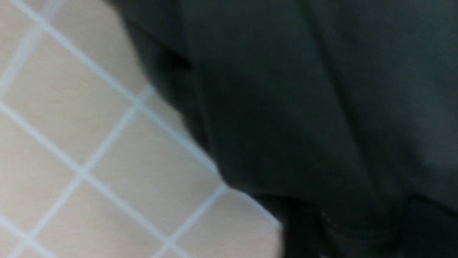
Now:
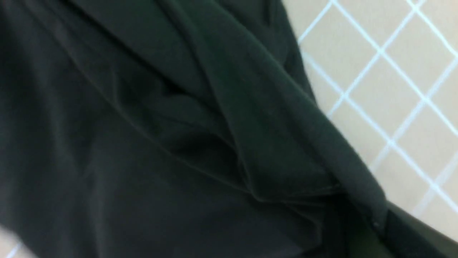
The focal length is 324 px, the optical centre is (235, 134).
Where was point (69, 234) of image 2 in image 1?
out of view
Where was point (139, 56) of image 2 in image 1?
out of view
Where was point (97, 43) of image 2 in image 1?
out of view
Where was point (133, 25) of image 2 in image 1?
out of view
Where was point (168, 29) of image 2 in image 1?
out of view
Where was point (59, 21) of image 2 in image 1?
out of view
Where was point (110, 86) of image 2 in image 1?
out of view
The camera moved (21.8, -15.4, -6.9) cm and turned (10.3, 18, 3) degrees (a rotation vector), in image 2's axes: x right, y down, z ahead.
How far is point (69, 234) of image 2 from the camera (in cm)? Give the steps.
In image 1: out of view, so can't triangulate
Depth by eye ≈ 19.4 cm
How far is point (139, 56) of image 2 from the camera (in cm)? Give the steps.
In image 1: out of view, so can't triangulate
Depth by eye ≈ 19.4 cm
